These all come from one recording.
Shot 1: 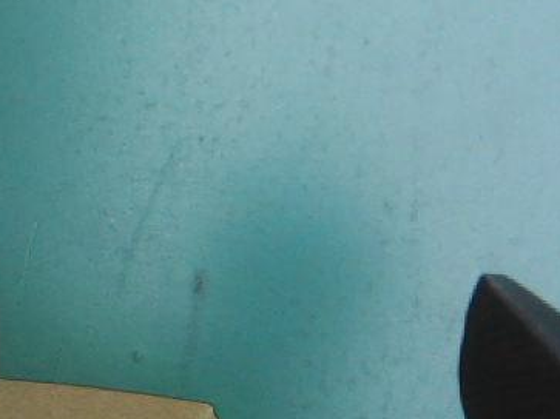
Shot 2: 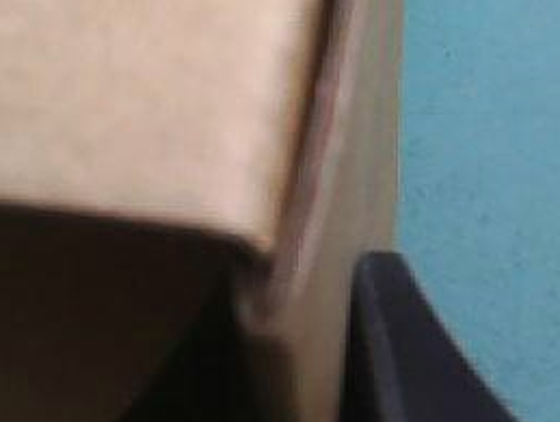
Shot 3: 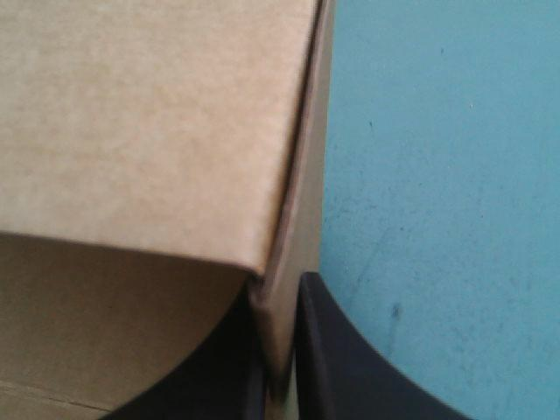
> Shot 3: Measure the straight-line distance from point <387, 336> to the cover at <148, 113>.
About 255 mm apart.
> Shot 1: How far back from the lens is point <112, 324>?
311 mm or so.
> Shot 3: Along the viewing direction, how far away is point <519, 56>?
351 mm from the camera.
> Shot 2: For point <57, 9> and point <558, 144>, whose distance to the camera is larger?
Point <558, 144> is the farther one.
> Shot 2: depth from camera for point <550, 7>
Somewhere near 358 mm.
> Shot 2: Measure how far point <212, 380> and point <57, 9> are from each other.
33 mm or so.
